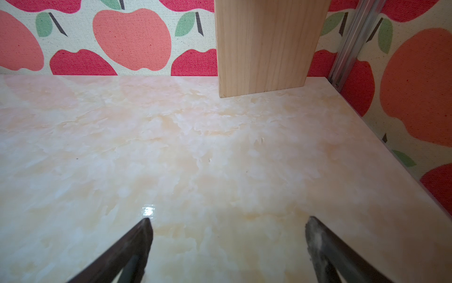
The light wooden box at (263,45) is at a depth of 290mm.
